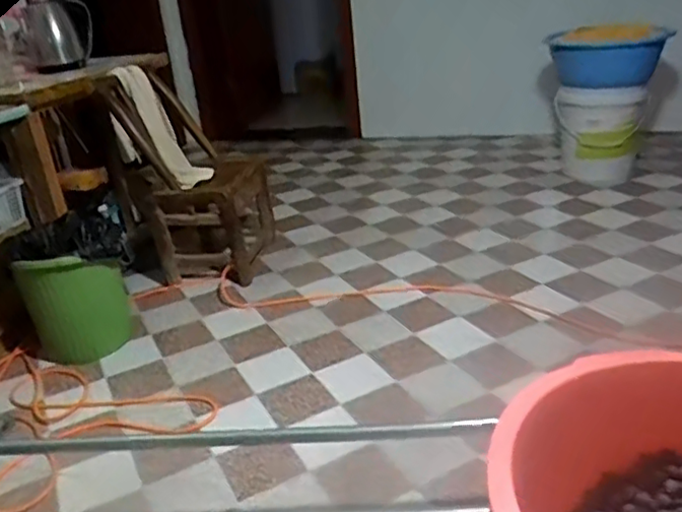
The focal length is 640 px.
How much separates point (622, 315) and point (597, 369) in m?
0.981

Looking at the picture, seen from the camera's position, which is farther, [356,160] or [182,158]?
[356,160]

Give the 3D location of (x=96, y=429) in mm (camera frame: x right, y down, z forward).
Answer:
(-505, 358, 1314)

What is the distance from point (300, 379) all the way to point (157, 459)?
0.359 meters

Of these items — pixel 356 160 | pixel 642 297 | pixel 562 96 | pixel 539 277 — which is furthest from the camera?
pixel 356 160

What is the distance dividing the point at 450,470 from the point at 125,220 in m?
1.276

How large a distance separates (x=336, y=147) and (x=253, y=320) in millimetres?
1471

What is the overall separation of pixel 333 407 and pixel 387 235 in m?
0.871

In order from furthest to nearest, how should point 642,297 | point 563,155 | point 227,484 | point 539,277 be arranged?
point 563,155
point 539,277
point 642,297
point 227,484

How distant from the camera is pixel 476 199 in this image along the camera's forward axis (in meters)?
2.303

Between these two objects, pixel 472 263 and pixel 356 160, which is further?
pixel 356 160

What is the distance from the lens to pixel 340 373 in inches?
56.01

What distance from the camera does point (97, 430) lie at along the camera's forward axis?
1.312m

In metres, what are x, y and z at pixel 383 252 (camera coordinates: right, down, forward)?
(0.140, -0.012, 2.115)

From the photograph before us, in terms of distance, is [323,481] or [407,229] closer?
[323,481]

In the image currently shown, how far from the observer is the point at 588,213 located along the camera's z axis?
6.592 feet

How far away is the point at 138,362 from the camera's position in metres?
1.515

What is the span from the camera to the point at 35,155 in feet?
5.122

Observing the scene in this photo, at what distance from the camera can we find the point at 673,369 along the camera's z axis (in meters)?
0.568

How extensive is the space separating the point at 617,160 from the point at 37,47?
182.3 centimetres

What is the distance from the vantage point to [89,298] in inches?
62.24

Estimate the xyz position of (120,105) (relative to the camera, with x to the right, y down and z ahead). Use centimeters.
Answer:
(-56.8, -38.8, 163.4)

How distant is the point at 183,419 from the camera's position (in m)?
1.345
